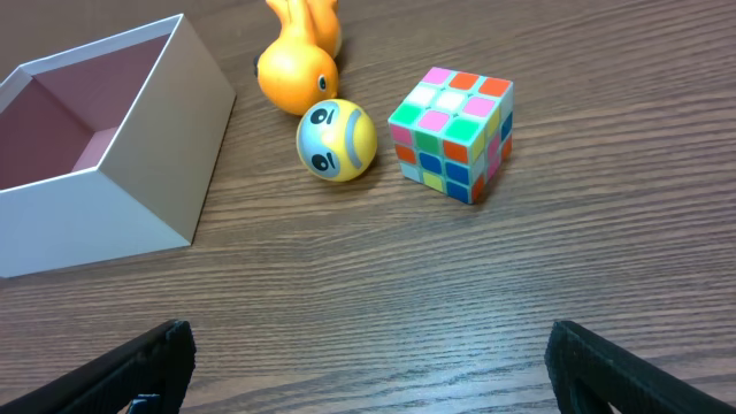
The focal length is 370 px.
Prompt: A mislabeled point sits on the yellow ball although it was supposed to mark the colour cube at x=451, y=122. Is the mistake an offset to the right or left?
(1) left (2) right
Response: (1) left

Prompt: To crop the colour cube at x=451, y=122 out of this picture while leaving the orange toy in, which edge, left or right, should the crop come from?
(1) right (2) left
Response: (1) right

Prompt: To approach the orange toy from its side facing away from the gripper, should you come in from the right or left, in the camera's view?
(1) right (2) left
Response: (2) left

